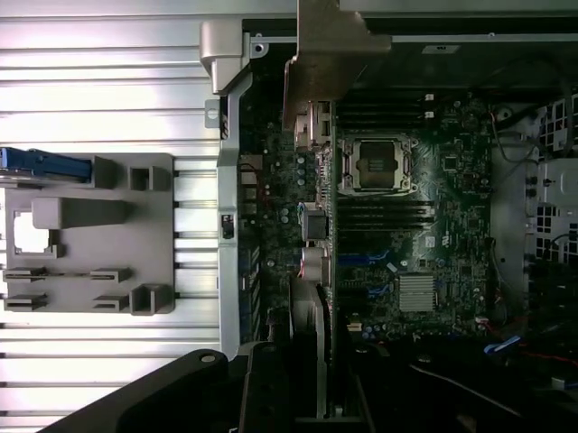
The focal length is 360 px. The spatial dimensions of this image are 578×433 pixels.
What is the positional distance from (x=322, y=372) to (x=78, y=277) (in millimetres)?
428

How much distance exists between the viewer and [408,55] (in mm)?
336

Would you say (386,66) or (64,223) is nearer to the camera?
(64,223)

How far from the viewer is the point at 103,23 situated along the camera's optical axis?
0.45m

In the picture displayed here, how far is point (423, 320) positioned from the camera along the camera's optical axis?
442mm

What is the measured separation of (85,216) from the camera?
1.181ft

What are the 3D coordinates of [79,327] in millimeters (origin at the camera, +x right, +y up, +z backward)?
(-278, -142, -470)

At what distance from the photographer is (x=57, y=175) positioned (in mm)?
362

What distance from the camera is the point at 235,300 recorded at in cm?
29.3

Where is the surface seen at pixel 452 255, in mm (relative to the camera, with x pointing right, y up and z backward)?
(205, -43, -439)

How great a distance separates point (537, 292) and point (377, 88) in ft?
0.96

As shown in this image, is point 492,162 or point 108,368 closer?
point 492,162

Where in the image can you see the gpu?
[323,271]

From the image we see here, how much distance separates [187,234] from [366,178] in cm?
23.8

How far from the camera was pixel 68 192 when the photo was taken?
45.5cm

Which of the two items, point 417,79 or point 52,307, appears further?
point 52,307

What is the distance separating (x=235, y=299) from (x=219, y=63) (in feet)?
0.64

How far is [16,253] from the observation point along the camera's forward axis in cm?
44.7
